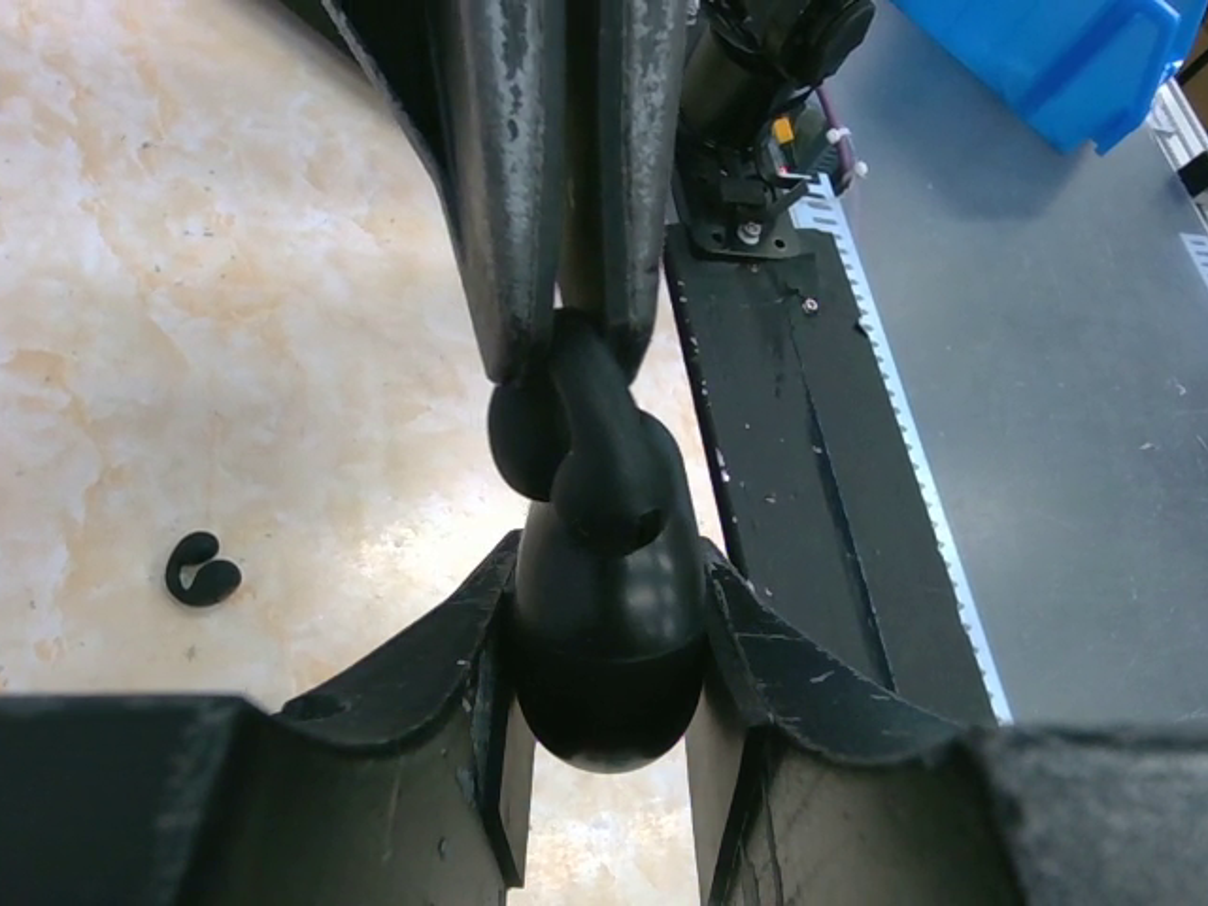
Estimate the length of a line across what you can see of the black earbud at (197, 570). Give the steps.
Physical size ≈ 2.6 cm
Edge pixels: (175, 547), (225, 598)
Apparent size = √((225 - 175)² + (598 - 547)²) = 71 px
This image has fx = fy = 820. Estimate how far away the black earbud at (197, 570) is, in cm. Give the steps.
Distance = focal length × physical size / apparent size = 820 × 2.6 / 71 = 30.0 cm
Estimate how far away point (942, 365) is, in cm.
48.0
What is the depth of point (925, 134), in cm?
57.8
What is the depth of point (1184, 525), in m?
0.50
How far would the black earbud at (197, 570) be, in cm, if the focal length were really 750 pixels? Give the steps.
Distance = focal length × physical size / apparent size = 750 × 2.6 / 71 = 27.5 cm
